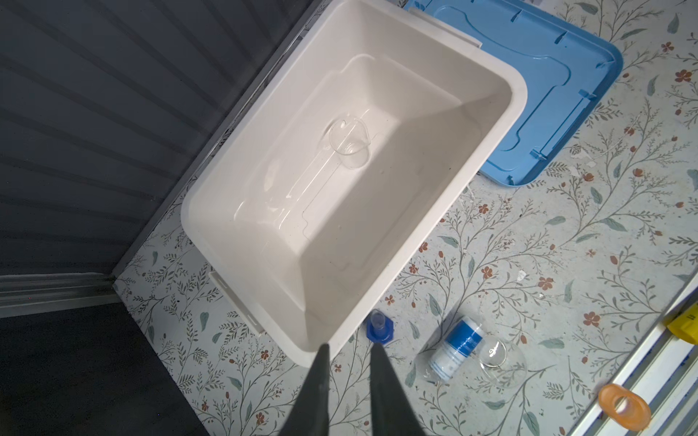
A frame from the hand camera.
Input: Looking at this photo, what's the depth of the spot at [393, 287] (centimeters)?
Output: Close to 38.4 cm.
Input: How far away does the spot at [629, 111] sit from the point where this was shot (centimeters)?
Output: About 34.8 cm.
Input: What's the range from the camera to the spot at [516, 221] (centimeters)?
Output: Somewhere near 35.9 cm.
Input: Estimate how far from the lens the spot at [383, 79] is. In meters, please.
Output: It's about 0.354 m away.
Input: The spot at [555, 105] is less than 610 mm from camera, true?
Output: Yes.
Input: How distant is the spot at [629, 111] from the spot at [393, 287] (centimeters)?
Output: The distance is about 41.1 cm.
